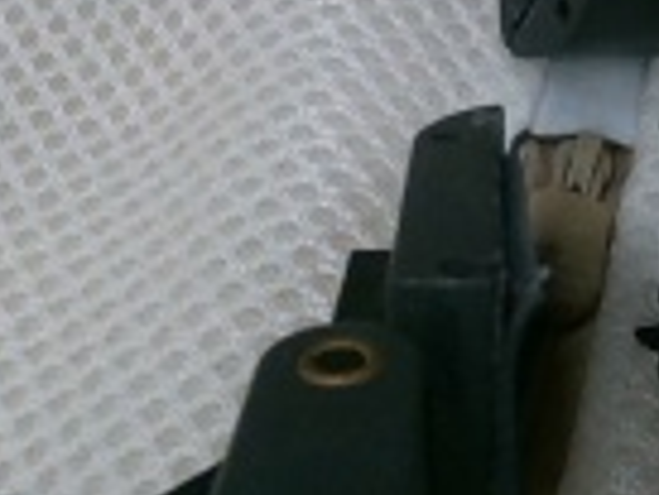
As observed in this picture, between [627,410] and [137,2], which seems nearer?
[627,410]

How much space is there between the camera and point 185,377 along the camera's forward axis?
4.49 inches

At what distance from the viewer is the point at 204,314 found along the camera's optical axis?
0.117 m

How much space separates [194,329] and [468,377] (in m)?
0.052

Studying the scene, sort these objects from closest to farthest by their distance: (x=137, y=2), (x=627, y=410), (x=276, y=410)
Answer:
1. (x=276, y=410)
2. (x=627, y=410)
3. (x=137, y=2)

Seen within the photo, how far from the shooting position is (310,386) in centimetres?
6.3

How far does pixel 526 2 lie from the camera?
0.363 feet

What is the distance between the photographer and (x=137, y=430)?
0.113 m

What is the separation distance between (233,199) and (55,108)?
0.026 meters

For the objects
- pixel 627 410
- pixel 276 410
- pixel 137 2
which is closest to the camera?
pixel 276 410

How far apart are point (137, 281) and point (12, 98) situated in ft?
0.098

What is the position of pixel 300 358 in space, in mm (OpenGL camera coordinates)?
(-1, -7, -65)

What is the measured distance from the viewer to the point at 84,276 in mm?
122

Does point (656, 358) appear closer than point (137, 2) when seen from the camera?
Yes

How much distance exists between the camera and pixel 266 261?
0.113 metres

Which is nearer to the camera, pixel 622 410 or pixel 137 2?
pixel 622 410

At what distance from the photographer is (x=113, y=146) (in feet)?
0.422

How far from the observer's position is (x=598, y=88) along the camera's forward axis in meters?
0.110

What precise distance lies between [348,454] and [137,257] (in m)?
0.069

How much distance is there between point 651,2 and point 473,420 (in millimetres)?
55

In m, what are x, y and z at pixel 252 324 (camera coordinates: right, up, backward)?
(-0.007, -0.008, -0.112)

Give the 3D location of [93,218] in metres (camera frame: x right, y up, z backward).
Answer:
(-0.026, 0.004, -0.125)

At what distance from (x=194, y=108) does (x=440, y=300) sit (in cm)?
6.7
